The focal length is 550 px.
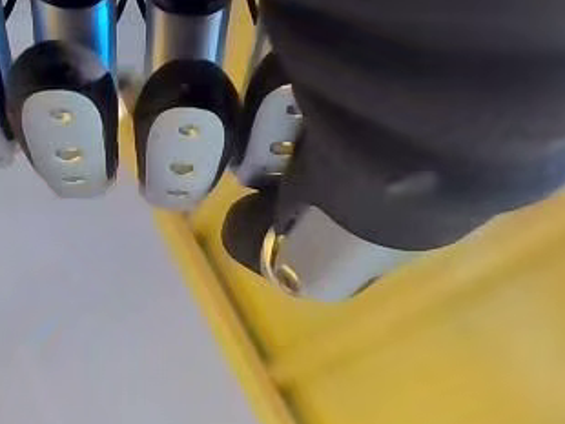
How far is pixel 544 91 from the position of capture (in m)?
0.06

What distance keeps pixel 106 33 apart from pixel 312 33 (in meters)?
0.07

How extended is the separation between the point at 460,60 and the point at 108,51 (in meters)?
0.09

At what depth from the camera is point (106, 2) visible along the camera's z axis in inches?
4.54

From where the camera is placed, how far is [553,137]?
64 millimetres

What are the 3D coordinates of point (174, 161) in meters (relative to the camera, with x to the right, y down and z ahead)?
(-0.024, -0.011, 0.118)

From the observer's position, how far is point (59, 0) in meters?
0.11

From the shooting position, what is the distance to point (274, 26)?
0.07 m

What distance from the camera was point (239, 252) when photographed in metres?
0.14

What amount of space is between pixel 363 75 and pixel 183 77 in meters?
0.05

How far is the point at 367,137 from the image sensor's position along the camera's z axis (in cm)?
7.0

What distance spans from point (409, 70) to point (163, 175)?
0.249 ft

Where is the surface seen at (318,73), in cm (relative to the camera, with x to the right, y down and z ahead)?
(0.4, -1.6, 6.4)

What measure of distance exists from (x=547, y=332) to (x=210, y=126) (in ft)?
0.50

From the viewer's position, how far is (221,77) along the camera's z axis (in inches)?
4.38

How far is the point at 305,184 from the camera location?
88 millimetres

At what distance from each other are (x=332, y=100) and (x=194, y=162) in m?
0.06

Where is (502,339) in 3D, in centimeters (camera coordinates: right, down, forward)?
(7.7, 4.6, 21.2)
